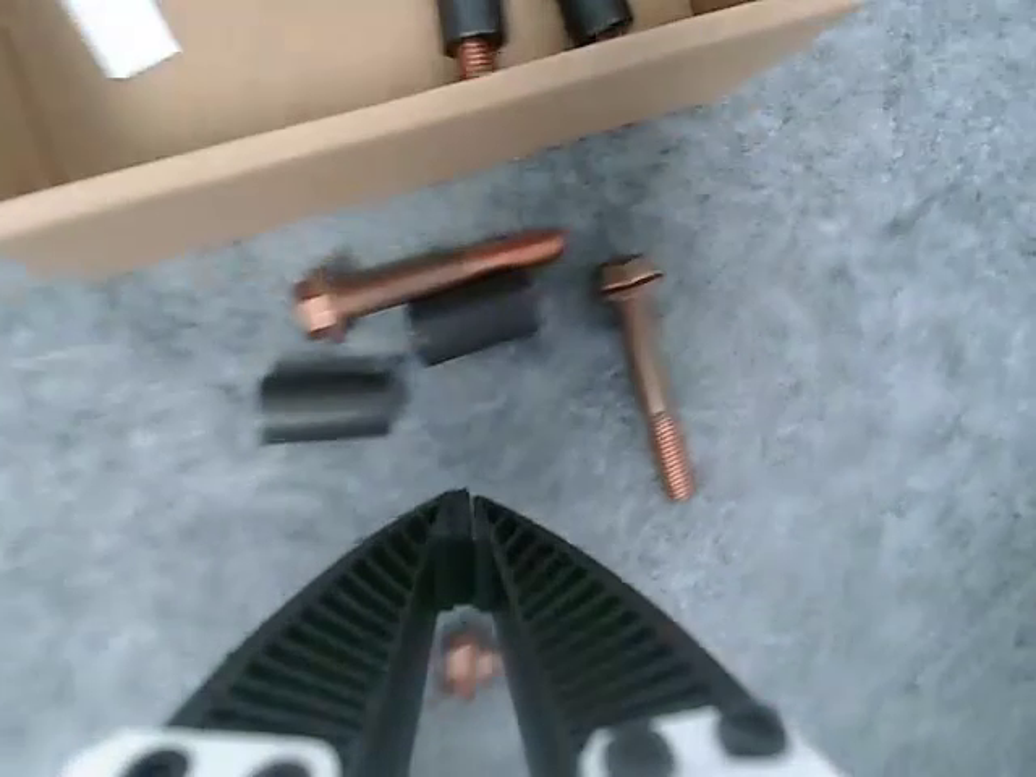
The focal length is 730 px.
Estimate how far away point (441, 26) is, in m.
0.198
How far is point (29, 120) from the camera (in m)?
0.184
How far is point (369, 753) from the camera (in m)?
0.077
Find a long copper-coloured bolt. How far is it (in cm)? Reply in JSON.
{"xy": [627, 279], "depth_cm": 20.4}
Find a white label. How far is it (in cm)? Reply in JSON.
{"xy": [127, 33], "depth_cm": 18.7}
